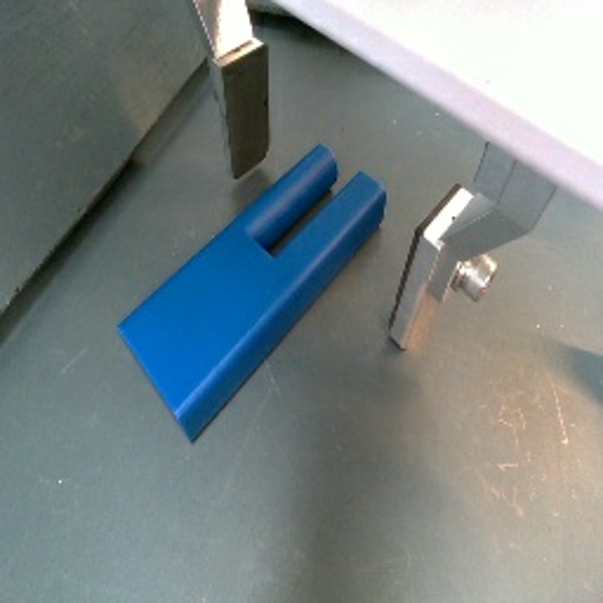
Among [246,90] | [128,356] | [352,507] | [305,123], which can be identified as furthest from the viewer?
[305,123]

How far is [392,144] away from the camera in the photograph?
0.183 metres

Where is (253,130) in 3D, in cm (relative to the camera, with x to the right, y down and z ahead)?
(-1.9, -5.9, 16.8)

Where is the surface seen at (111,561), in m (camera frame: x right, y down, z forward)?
(-0.051, 0.054, 0.101)

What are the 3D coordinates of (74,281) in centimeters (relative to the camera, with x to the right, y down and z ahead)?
(-8.9, -0.7, 14.8)

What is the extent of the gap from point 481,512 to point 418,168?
116 millimetres

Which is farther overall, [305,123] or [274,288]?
[305,123]

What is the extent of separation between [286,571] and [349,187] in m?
0.103

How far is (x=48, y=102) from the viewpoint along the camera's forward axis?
150mm

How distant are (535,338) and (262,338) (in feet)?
0.316

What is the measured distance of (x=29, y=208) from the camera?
0.141 metres

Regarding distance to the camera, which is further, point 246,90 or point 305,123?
point 305,123

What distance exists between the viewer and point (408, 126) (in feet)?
0.624

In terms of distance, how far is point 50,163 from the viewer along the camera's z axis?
5.83 inches

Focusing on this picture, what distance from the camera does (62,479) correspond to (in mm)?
112

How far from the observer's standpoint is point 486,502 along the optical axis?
10.5cm

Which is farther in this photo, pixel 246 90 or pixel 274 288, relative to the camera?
pixel 246 90

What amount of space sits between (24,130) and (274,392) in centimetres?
12.5

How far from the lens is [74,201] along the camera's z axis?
0.500 feet

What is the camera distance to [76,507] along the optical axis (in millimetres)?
108

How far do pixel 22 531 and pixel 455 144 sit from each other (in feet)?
0.677

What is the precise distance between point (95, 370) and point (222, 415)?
0.159ft

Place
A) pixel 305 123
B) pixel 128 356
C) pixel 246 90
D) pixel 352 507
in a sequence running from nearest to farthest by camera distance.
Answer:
1. pixel 352 507
2. pixel 128 356
3. pixel 246 90
4. pixel 305 123
